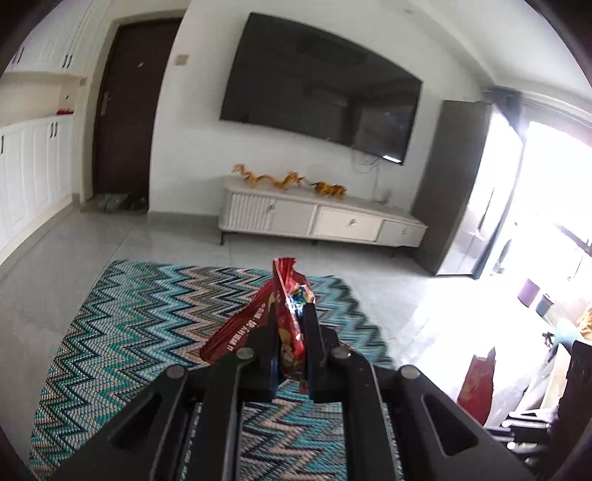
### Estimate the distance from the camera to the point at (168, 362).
27 cm

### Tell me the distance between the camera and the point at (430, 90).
150 cm

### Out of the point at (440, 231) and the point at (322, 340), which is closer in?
The point at (322, 340)

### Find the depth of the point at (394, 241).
190 cm

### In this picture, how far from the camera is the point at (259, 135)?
146 cm

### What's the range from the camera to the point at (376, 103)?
146 cm

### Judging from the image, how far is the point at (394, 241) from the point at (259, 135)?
143 cm

